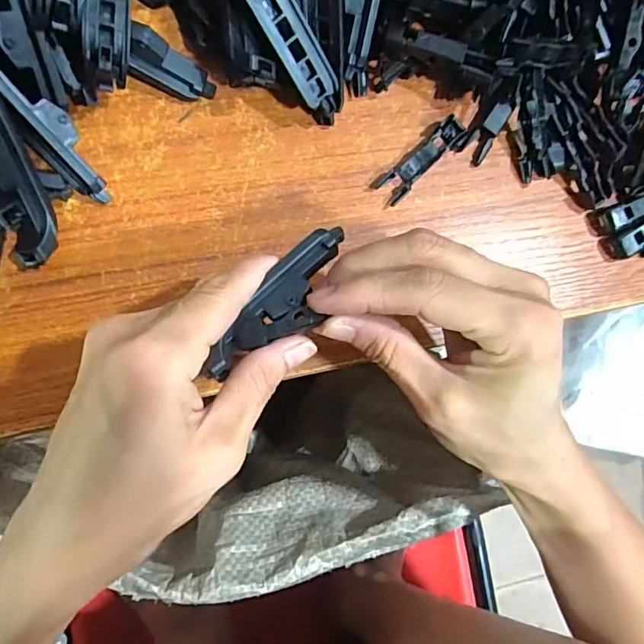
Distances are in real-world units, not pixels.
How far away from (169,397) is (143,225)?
0.372ft

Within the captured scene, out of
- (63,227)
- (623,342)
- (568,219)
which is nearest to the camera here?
(63,227)

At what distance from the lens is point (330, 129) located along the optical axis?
252mm

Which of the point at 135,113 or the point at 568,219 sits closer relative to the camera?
the point at 135,113

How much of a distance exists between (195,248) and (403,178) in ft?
0.355

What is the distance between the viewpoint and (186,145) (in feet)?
0.790

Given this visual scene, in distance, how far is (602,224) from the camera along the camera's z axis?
270 mm

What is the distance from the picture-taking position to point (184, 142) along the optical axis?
0.241m

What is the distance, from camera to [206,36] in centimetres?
23.1

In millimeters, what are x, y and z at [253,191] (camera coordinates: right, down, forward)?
(-33, -63, 245)

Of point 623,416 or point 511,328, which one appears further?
point 623,416

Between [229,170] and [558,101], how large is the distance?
0.171 m

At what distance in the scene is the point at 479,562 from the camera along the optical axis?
18.39 inches

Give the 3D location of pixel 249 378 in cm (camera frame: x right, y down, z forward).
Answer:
(-2.6, 2.0, 18.2)

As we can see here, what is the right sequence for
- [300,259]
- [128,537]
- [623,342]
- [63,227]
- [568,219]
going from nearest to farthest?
[128,537], [300,259], [63,227], [568,219], [623,342]

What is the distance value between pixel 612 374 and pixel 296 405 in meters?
0.532

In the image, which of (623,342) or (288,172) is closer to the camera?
(288,172)

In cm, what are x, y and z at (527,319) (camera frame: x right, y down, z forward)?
(6.7, -0.1, 16.5)

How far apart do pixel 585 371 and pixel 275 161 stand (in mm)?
697

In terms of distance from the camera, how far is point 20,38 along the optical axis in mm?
205

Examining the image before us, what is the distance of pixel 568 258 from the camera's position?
0.272 m

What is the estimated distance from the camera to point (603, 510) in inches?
8.72

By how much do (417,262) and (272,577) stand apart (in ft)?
0.605
